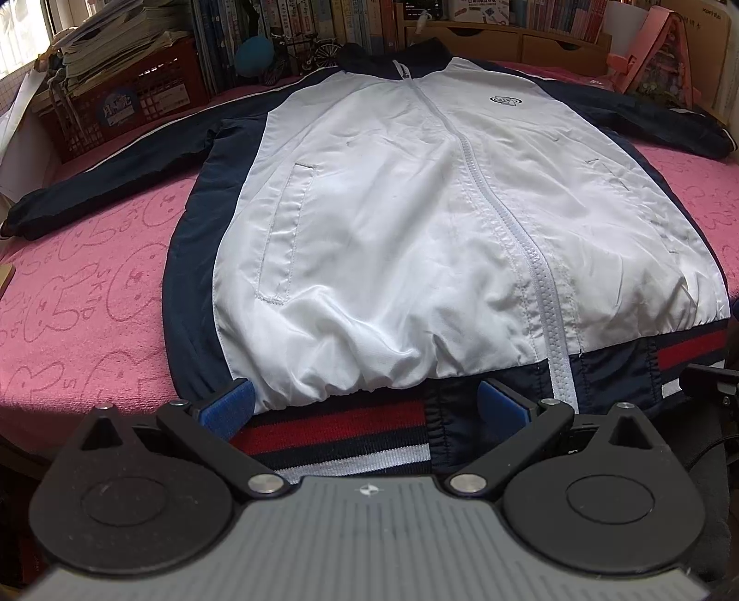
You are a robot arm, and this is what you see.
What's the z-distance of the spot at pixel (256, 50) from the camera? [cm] 43.4 centimeters.
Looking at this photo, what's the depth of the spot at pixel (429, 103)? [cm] 34.7 centimeters.
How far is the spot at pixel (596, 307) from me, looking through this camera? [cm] 15.1 centimeters.
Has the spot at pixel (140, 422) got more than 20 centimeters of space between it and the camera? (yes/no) No.
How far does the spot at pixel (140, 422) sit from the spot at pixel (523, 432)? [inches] 4.2 inches.
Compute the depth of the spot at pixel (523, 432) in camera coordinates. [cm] 7.8 centimeters.
